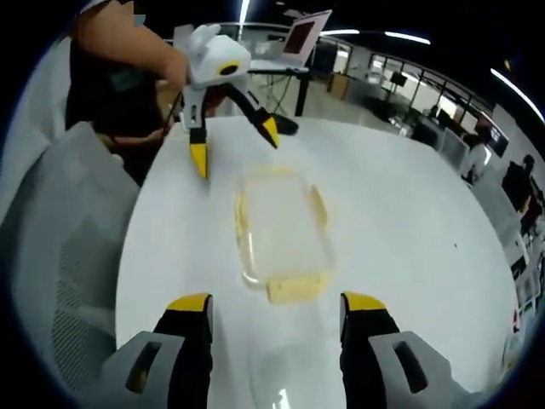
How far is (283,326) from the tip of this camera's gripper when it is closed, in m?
0.063

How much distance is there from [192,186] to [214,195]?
4.3 cm

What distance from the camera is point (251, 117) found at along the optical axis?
0.242m

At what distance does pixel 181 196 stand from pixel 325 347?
26.7cm

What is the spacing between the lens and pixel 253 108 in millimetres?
235

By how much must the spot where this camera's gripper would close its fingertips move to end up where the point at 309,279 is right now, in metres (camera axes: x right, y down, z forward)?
(0.026, 0.020, 0.055)

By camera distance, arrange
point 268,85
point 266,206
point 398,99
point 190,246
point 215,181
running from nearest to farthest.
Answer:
point 190,246
point 266,206
point 215,181
point 268,85
point 398,99

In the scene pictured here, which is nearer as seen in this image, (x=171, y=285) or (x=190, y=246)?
(x=171, y=285)

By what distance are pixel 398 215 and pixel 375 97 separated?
5.001 m

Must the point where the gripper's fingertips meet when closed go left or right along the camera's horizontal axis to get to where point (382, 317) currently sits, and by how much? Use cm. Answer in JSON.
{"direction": "right", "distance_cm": 4.5}

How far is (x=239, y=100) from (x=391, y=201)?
318 mm

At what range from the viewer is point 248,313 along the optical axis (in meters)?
0.155

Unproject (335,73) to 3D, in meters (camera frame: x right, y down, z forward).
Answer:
(1.565, -3.500, 3.487)

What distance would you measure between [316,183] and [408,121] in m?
5.011

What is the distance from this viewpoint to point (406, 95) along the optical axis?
3.103m

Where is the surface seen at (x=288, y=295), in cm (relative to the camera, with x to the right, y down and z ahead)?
(1.3, 8.8, 17.0)

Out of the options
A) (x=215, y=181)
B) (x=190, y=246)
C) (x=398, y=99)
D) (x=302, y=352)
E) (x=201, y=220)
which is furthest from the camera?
(x=398, y=99)

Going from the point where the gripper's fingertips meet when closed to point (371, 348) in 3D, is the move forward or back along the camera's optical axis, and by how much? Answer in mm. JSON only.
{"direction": "back", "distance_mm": 79}

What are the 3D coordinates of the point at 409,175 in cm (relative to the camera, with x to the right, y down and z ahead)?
(35.9, -9.0, 38.1)

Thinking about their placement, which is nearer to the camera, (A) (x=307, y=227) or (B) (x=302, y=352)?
(B) (x=302, y=352)

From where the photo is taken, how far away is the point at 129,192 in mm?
228

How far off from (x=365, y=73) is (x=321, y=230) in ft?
17.680

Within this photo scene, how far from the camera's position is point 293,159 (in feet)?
1.094

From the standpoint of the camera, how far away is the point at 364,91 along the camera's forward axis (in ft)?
11.462

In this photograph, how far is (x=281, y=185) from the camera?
0.280 metres

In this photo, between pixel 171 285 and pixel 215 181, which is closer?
pixel 171 285

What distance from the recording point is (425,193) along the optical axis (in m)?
0.341
